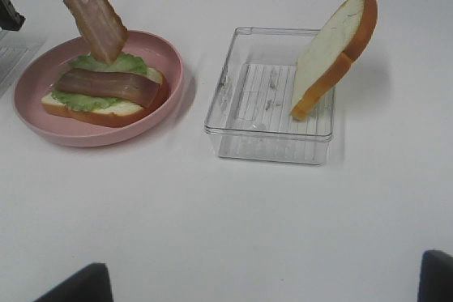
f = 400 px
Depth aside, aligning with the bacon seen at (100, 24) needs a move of 6 inches to the left and 3 inches up.
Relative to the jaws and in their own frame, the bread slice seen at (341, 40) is 4 inches to the right, 2 inches up and 13 inches forward.
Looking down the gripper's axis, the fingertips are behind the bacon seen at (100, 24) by 14 inches.
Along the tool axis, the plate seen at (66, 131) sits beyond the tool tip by 15 inches.
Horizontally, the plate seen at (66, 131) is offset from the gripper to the left.
